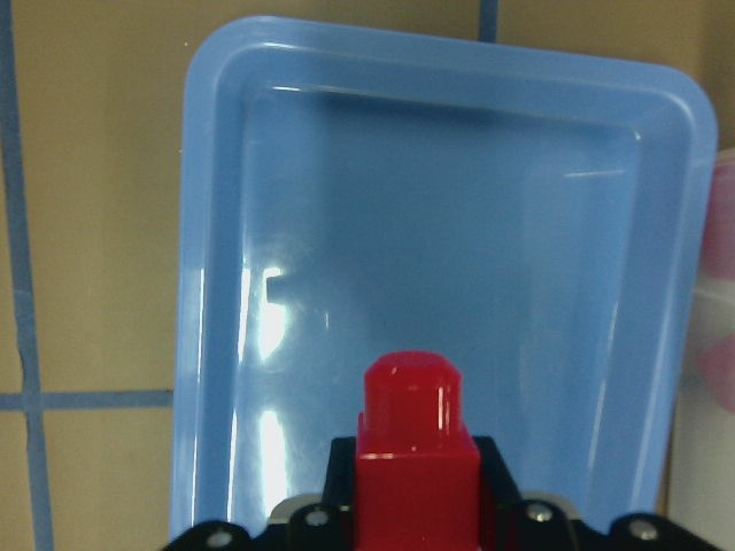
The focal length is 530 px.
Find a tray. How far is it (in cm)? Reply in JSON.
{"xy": [459, 230], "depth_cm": 31.0}
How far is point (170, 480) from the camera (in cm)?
31.1
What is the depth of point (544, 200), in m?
0.312
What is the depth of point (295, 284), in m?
0.301
